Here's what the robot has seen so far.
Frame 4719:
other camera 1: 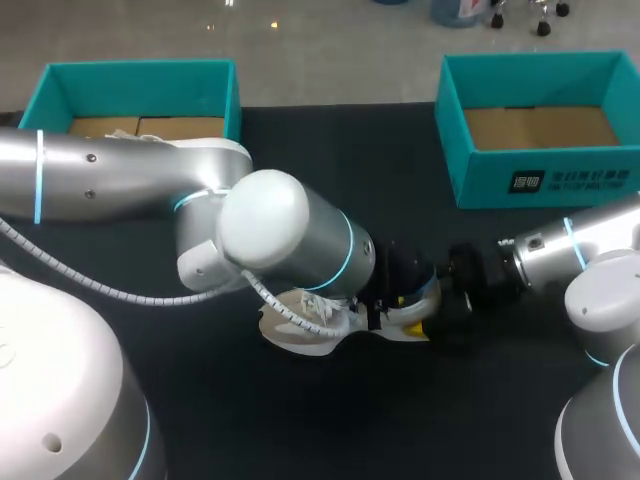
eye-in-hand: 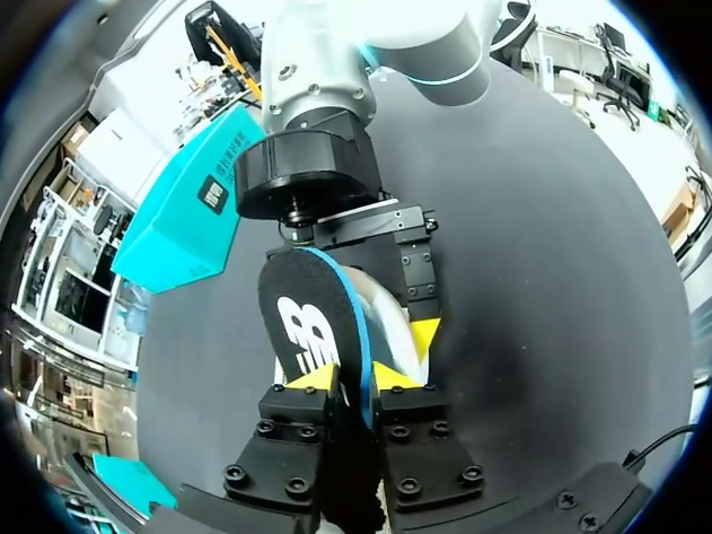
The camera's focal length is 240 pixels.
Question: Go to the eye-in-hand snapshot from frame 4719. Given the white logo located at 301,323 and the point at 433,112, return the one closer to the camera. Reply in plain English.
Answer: That's the white logo located at 301,323.

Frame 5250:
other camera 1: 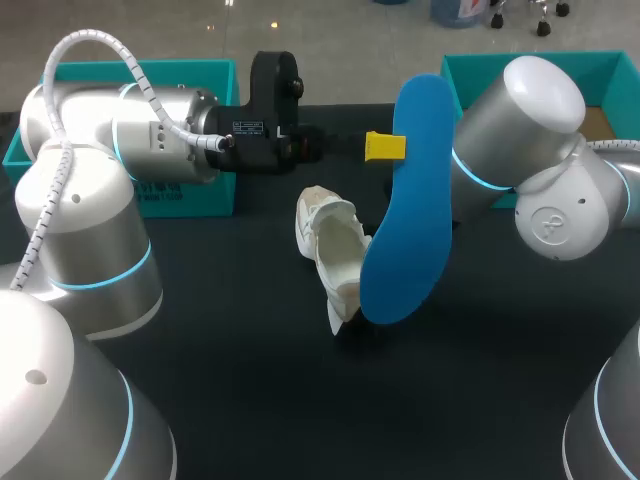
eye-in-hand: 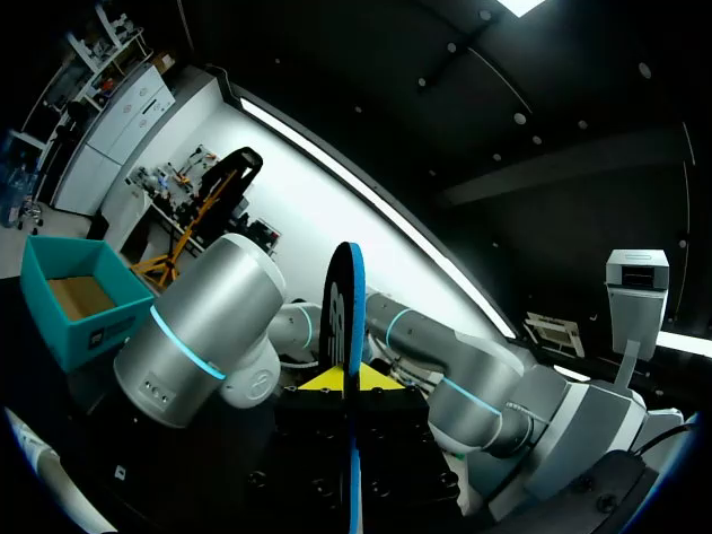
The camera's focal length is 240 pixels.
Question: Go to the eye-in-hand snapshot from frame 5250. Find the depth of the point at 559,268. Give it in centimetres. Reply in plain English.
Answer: 244.7 cm or so.

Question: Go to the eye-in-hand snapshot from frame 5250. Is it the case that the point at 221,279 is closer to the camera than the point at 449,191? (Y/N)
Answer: Y.

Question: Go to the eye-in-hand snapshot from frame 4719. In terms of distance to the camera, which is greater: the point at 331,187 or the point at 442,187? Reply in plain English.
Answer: That would be the point at 442,187.

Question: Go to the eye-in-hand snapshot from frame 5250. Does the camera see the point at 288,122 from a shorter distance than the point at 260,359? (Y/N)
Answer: N.

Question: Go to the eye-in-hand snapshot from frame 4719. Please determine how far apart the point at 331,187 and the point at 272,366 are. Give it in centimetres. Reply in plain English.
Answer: About 19.7 cm, straight-line.

